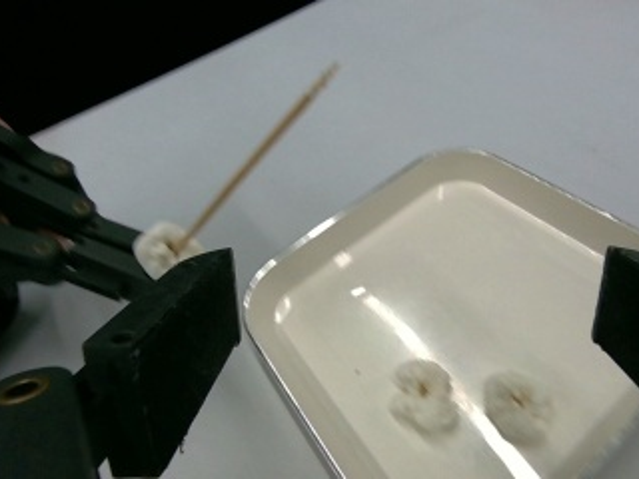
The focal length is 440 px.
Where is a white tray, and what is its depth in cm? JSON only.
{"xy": [446, 274], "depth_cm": 20.5}
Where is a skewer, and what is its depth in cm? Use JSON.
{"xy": [270, 140], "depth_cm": 30.6}
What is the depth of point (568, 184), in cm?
22.8
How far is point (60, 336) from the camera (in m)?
0.23
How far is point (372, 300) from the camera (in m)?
0.20
